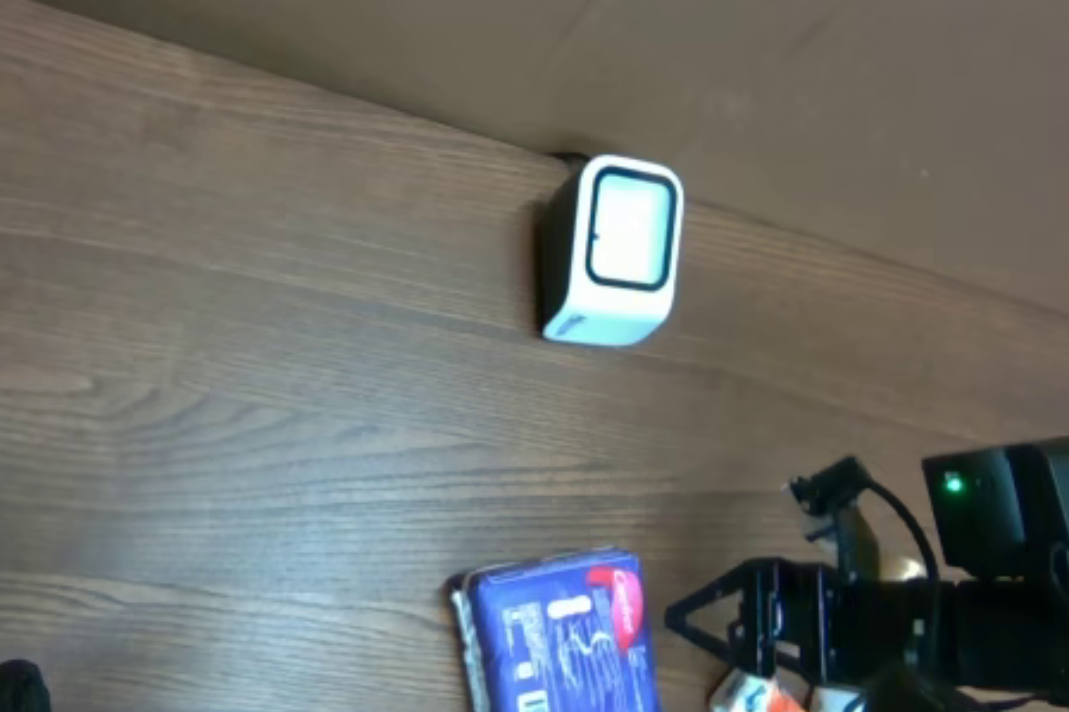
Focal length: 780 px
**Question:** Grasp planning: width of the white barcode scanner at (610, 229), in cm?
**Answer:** 10.5 centimetres.

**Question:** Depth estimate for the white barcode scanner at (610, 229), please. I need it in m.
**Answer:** 0.555 metres.

